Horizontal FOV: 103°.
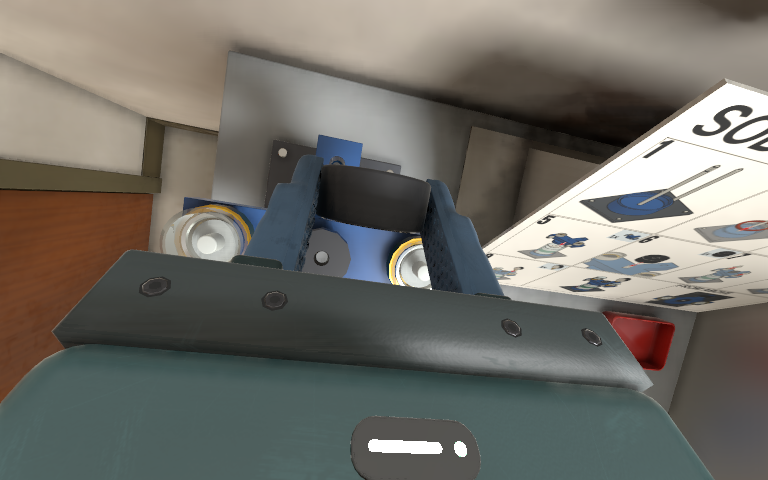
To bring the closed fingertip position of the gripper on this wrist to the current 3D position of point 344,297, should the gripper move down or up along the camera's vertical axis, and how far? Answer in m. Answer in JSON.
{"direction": "down", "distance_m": 0.038}

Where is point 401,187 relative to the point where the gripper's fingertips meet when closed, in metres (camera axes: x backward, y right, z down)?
(0.033, 0.012, 0.006)

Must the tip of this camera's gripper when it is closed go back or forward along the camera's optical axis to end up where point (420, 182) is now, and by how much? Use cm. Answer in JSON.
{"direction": "back", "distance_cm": 2.7}

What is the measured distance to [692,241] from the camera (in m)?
0.26

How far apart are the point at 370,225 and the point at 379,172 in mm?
20

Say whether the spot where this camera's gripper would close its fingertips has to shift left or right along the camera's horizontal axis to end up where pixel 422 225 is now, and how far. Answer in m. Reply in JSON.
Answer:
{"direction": "right", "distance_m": 0.022}

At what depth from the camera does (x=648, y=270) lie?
1.077ft

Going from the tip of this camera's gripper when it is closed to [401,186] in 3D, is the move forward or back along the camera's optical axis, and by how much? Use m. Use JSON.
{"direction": "back", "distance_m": 0.033}

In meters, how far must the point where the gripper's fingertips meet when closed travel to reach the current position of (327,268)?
0.08

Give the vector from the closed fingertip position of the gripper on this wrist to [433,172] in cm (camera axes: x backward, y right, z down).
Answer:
(-23.3, 6.8, -5.8)

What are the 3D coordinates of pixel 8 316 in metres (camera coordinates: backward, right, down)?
(-0.615, -0.756, 0.154)

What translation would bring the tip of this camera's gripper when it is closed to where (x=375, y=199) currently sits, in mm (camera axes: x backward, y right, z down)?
(34, 2, 11)

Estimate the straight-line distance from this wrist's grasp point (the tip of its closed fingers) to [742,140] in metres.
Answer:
0.19

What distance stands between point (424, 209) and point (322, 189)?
0.04m

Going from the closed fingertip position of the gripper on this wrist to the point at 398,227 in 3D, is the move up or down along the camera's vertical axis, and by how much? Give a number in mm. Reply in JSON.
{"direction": "down", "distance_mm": 22}

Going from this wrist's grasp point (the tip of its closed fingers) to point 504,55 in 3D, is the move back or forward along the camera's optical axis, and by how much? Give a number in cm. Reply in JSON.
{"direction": "forward", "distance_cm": 11.4}

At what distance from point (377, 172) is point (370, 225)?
0.066ft

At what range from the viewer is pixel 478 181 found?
0.39 metres

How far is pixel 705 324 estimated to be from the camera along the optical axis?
485 mm

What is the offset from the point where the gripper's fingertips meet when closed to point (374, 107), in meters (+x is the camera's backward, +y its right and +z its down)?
(-0.212, -0.006, -0.130)
